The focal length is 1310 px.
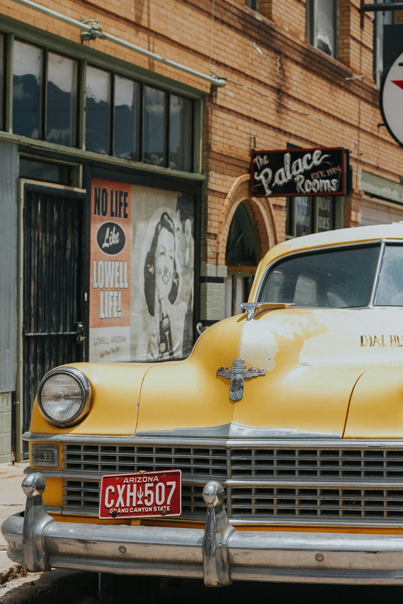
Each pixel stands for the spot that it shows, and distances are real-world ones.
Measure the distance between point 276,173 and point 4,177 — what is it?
6761mm

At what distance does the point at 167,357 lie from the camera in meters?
16.8

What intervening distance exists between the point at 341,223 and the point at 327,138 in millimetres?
2241

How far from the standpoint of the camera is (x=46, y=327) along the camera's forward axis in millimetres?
13434

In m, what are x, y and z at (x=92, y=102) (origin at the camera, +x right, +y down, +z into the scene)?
(-1.20, -2.20, 14.52)

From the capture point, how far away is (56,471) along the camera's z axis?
6316 mm

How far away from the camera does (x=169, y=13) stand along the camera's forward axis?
16203 mm

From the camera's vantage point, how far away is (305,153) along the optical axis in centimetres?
1797

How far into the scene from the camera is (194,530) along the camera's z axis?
5.58 metres

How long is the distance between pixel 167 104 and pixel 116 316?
3.08 m

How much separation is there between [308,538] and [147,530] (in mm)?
717

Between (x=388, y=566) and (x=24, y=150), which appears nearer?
(x=388, y=566)

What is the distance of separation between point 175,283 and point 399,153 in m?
13.8

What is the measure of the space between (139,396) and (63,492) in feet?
1.92

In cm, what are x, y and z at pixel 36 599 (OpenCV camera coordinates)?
(-90, 163, 720)

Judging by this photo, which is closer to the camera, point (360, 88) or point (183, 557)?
point (183, 557)

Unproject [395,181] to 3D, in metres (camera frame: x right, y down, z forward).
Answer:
(4.34, -2.70, 29.39)

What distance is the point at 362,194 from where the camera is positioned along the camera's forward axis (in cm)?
2628

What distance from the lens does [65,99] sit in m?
13.9

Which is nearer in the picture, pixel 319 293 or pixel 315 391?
pixel 315 391

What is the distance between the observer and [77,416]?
20.8 ft

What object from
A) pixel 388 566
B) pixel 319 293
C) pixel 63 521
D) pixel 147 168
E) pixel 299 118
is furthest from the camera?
pixel 299 118

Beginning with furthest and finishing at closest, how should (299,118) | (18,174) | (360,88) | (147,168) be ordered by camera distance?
(360,88), (299,118), (147,168), (18,174)
